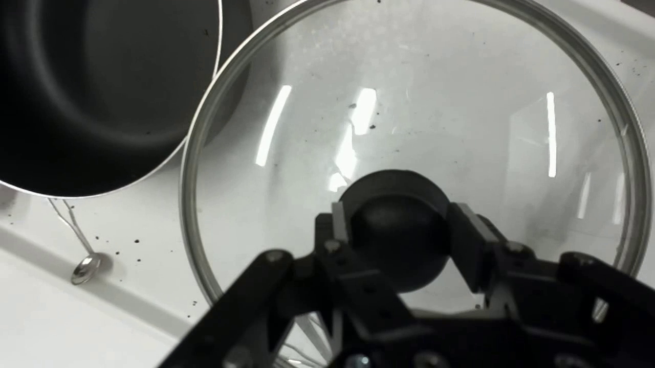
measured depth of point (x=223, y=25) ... 9.2 in
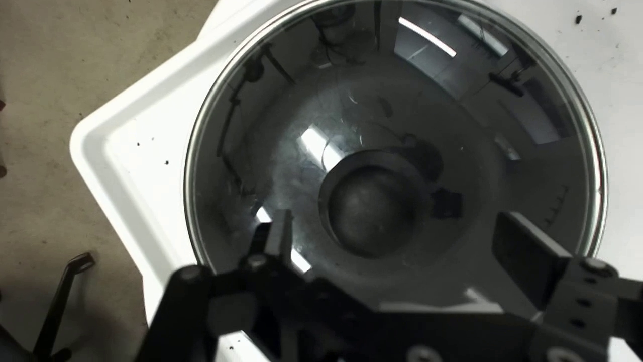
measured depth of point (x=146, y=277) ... 14.4 in
